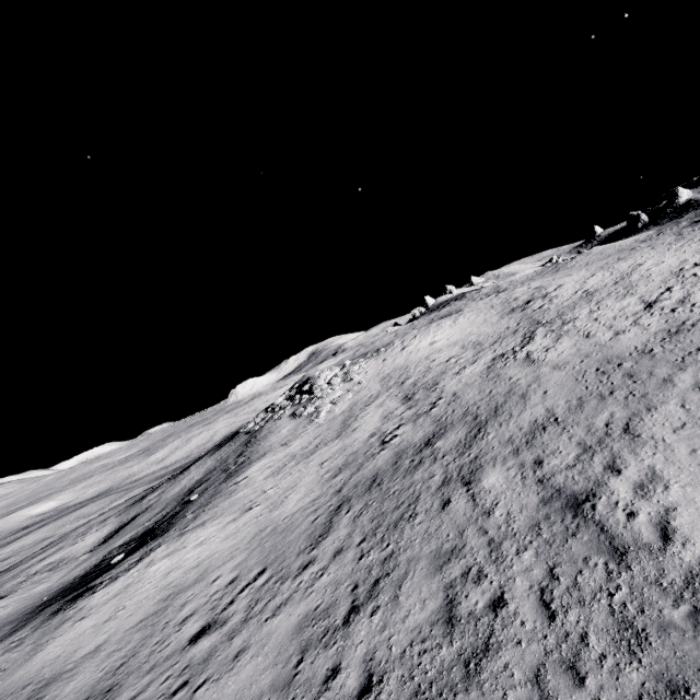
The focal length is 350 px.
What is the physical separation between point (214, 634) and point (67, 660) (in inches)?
268

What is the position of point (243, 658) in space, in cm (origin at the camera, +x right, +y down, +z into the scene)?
(-293, 850, 962)

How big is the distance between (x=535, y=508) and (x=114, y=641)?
15569 millimetres

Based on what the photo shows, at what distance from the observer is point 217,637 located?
11.0m

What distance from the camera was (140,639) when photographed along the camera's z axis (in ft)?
40.7

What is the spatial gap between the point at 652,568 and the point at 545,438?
5.90 m

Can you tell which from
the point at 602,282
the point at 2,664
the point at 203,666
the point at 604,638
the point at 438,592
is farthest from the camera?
the point at 602,282

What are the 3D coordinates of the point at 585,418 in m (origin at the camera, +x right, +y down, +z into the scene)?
(8.70, 2.52, 12.91)

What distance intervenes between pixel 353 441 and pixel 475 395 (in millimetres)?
7516

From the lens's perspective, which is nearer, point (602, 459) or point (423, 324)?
point (602, 459)

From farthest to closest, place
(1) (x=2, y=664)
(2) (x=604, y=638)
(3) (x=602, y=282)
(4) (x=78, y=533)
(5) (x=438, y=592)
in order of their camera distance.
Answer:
(4) (x=78, y=533) > (3) (x=602, y=282) > (1) (x=2, y=664) > (5) (x=438, y=592) > (2) (x=604, y=638)

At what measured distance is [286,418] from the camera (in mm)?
32562

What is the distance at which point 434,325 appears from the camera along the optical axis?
1427 inches

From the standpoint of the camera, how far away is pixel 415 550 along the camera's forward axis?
1069 centimetres

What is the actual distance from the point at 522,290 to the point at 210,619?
41579 mm

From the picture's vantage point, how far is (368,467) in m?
17.2

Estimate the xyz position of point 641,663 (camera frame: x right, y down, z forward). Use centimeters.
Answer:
(489, 526, 587)

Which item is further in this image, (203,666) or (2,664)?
(2,664)

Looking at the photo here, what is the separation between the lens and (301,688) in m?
8.08

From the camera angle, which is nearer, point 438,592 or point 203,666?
point 438,592

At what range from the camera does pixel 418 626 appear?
8.27 m

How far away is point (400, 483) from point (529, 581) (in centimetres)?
663

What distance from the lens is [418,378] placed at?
25.6 m
